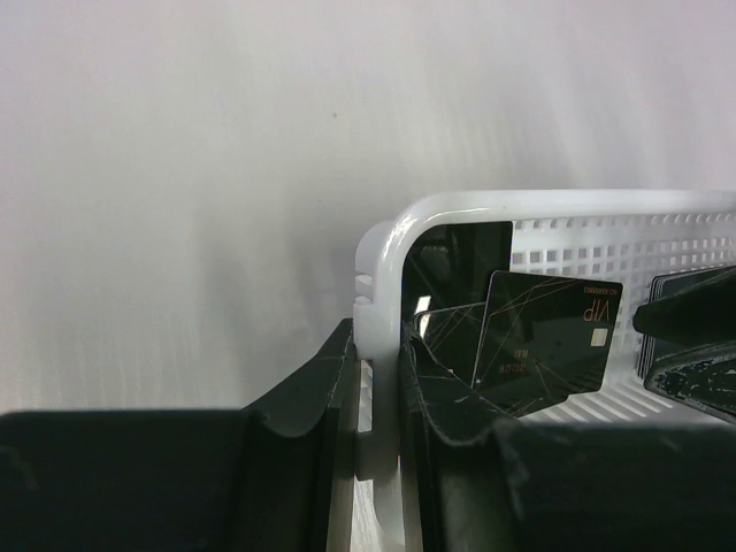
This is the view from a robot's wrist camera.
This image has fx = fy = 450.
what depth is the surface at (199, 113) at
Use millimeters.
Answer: 174
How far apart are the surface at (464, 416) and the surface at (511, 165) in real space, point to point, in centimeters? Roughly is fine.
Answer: 20
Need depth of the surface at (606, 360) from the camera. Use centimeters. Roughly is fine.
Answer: 21
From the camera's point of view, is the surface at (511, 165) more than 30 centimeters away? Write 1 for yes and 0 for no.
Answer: 0
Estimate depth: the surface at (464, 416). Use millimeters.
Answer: 75
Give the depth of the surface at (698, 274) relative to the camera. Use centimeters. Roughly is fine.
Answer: 23
